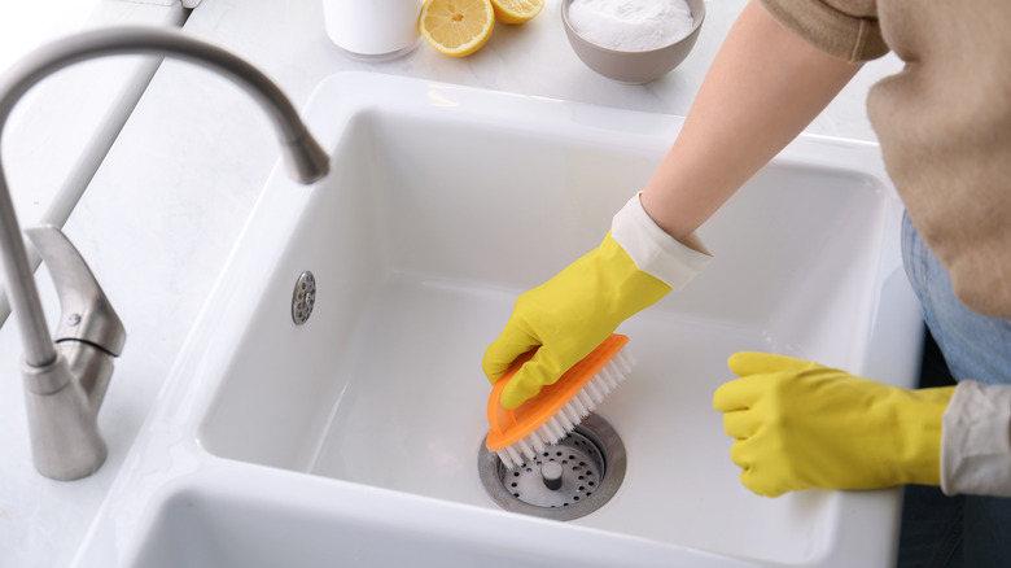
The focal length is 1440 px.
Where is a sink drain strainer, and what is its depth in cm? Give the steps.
Pixel: (560, 473)
Opposite edges: (488, 493), (625, 457)
Apparent size = sqrt((625 - 488)**2 + (493 - 457)**2) = 142 px
Physical size ~ 11.5 cm
Depth = focal length * physical size / apparent size = 1440 * 11.5 / 142 = 116.6 cm
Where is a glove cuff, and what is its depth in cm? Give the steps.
Pixel: (657, 247)
Opposite edges: (615, 215), (696, 274)
Apparent size = sqrt((696 - 615)**2 + (274 - 215)**2) = 100 px
Physical size ~ 7.8 cm
Depth = focal length * physical size / apparent size = 1440 * 7.8 / 100 = 112.3 cm
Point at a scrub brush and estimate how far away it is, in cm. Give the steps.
Pixel: (554, 403)
Opposite edges: (489, 449), (627, 341)
Apparent size = sqrt((627 - 489)**2 + (449 - 341)**2) = 175 px
Physical size ~ 14.1 cm
Depth = focal length * physical size / apparent size = 1440 * 14.1 / 175 = 116.0 cm
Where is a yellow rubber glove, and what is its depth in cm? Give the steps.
Pixel: (827, 428)
Opposite edges: (713, 405), (939, 444)
Apparent size = sqrt((939 - 713)**2 + (444 - 405)**2) = 229 px
Physical size ~ 15.5 cm
Depth = focal length * physical size / apparent size = 1440 * 15.5 / 229 = 97.5 cm
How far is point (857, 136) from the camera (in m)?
1.204
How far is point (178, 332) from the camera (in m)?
1.045
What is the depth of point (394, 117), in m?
1.207
